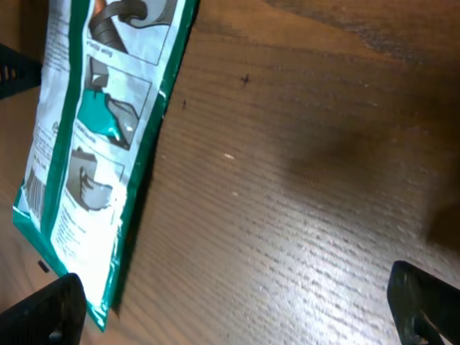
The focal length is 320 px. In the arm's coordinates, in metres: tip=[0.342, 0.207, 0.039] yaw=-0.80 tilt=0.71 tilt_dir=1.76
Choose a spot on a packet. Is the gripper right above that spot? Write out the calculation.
Packet: at (115, 40)
Spot straight below the gripper: (300, 254)
Gap right in the picture: about -0.096 m
Gap up in the picture: about 0.102 m
Picture right, in the arm's axes = (cos(yaw), sin(yaw)) = (cos(-0.80), sin(-0.80)) = (0.697, -0.717)
Picture up, in the arm's axes = (-sin(yaw), cos(yaw)) = (0.717, 0.697)
Move = gap right * picture right + gap up * picture up = -0.096 * (0.697, -0.717) + 0.102 * (0.717, 0.697) = (0.006, 0.140) m
New position = tip + move = (0.342, 0.207) + (0.006, 0.140) = (0.348, 0.347) m
Length of the move = sqrt(0.006^2 + 0.140^2) = 0.140 m
Lined up (within 0.02 m)? 0.140 >= 0.02, so no
